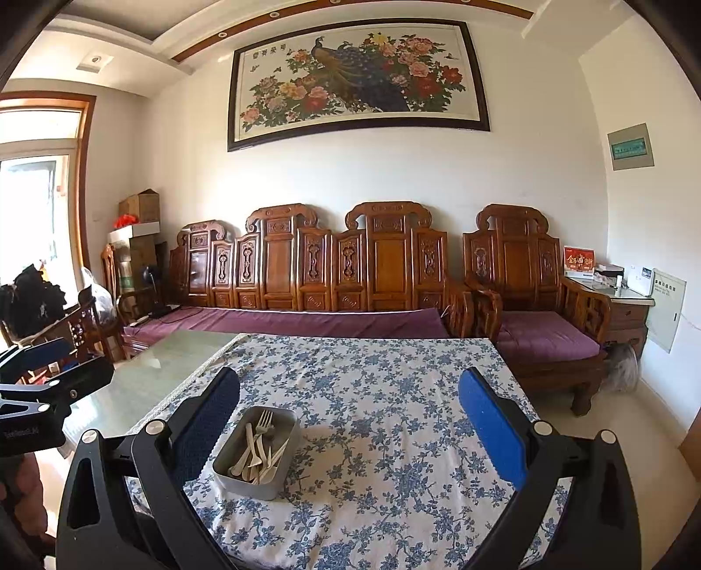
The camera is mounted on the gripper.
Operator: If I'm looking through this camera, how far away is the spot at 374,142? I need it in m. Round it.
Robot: I'd say 1.5 m.
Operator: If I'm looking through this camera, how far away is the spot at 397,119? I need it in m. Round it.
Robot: I'd say 1.4 m.
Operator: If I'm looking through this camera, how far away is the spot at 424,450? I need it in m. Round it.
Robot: I'd say 0.5 m.
